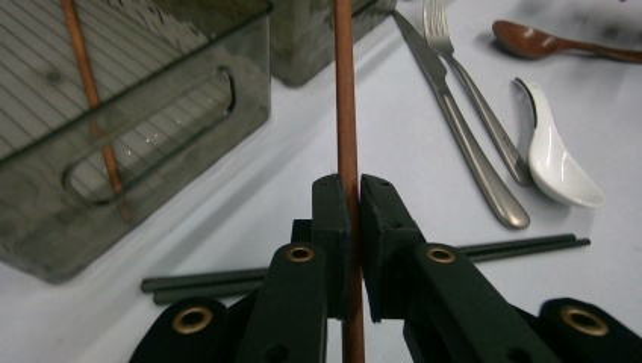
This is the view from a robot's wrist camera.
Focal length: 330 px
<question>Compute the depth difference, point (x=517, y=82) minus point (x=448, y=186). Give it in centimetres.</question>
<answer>Approximately 5.8cm.</answer>
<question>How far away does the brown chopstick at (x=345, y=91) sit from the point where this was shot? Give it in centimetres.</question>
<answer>Approximately 11.3cm.</answer>
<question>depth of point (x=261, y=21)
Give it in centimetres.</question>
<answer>Approximately 15.6cm.</answer>
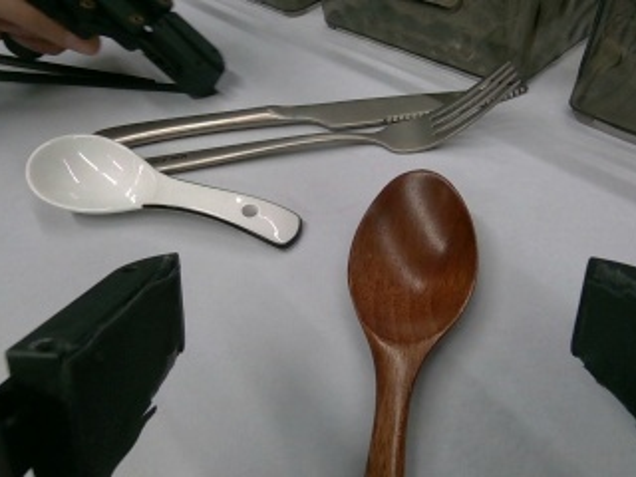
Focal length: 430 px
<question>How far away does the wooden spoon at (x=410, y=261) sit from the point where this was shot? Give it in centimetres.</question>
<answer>Approximately 14.0cm.</answer>
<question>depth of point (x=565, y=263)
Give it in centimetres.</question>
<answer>Approximately 14.0cm.</answer>
